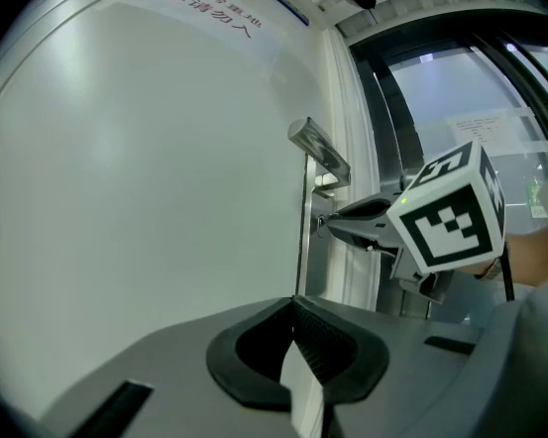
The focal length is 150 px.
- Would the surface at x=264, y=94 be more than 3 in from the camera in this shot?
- yes
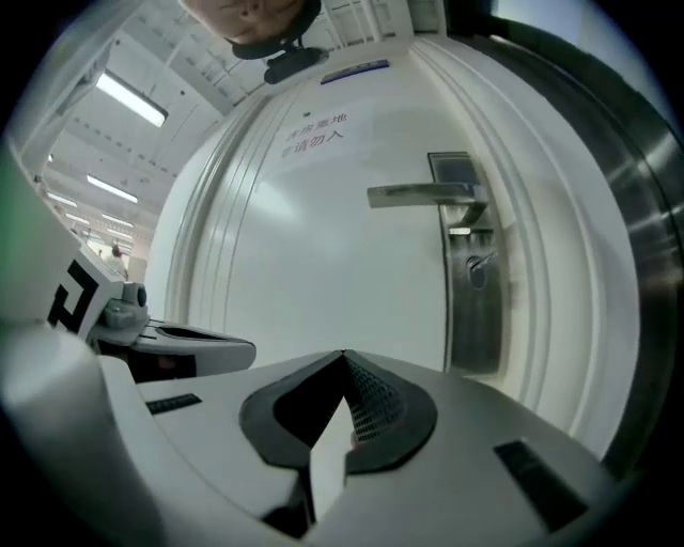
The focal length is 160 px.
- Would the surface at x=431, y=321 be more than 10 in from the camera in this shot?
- no
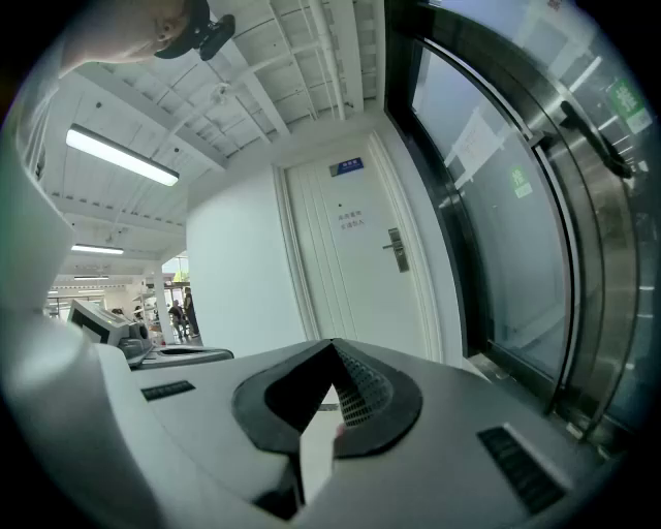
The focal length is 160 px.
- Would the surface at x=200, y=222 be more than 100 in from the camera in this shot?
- no
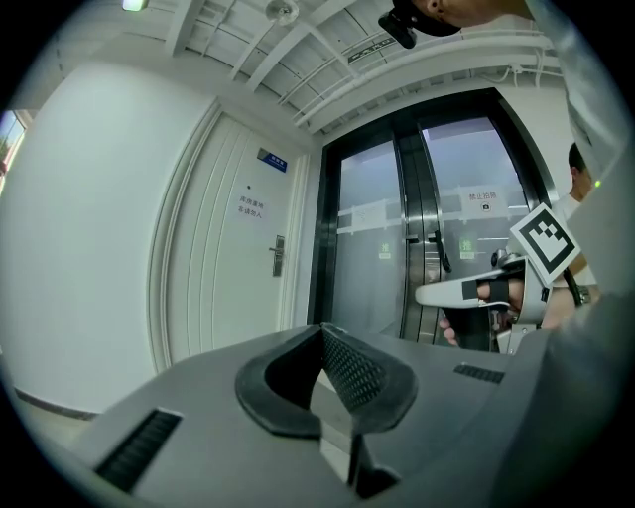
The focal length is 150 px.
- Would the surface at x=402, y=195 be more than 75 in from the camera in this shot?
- no
